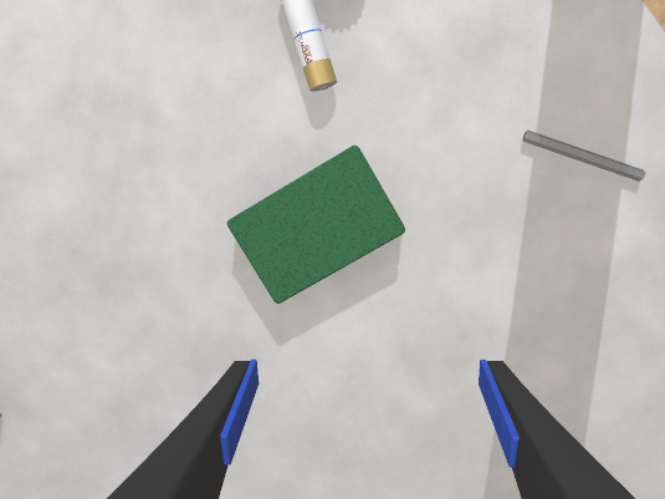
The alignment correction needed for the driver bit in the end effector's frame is 138 millimeters to the right and 37 millimeters up.
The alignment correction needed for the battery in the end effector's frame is 37 millimeters to the left and 110 millimeters up.
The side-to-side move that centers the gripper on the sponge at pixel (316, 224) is 31 millimeters to the left.
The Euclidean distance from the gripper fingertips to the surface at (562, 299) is 227 millimeters.
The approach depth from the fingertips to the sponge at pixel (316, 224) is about 160 millimeters.
